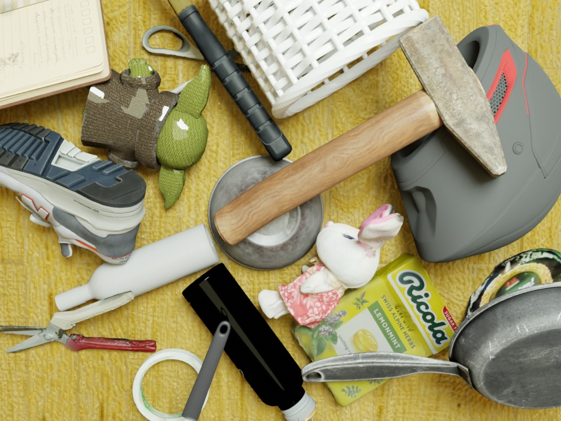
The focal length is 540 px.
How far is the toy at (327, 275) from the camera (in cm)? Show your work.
Endpoints: (386, 204), (275, 318)
Physical size ≈ 18.3 cm
Size in pixels = √((386 − 275)² + (318 − 204)²) = 159 px
Distance = focal length × physical size ÷ size in pixels = 540 × 18.3 ÷ 159 = 62.2 cm
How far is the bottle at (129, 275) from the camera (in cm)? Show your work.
Endpoints: (56, 305), (213, 242)
Physical size ≈ 20.3 cm
Size in pixels = √((213 − 56)² + (305 − 242)²) = 169 px
Distance = focal length × physical size ÷ size in pixels = 540 × 20.3 ÷ 169 = 64.9 cm
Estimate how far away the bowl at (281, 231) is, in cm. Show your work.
Endpoints: (207, 211), (323, 211)
Physical size ≈ 13.9 cm
Size in pixels = 323 − 207 = 116 px
Distance = focal length × physical size ÷ size in pixels = 540 × 13.9 ÷ 116 = 64.7 cm
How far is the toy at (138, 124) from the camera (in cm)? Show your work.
Endpoints: (132, 59), (166, 209)
Physical size ≈ 17.7 cm
Size in pixels = √((166 − 132)² + (209 − 59)²) = 154 px
Distance = focal length × physical size ÷ size in pixels = 540 × 17.7 ÷ 154 = 62.1 cm
